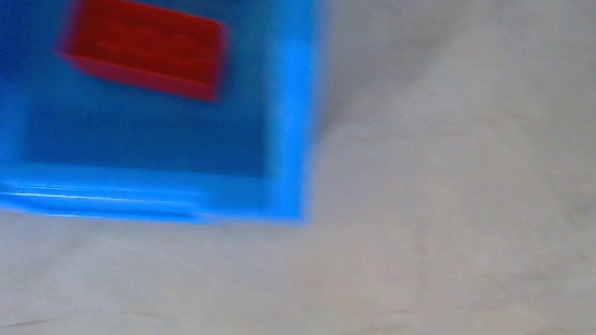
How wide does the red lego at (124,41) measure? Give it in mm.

37 millimeters or so.

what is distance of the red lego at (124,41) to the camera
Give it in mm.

197 millimeters.

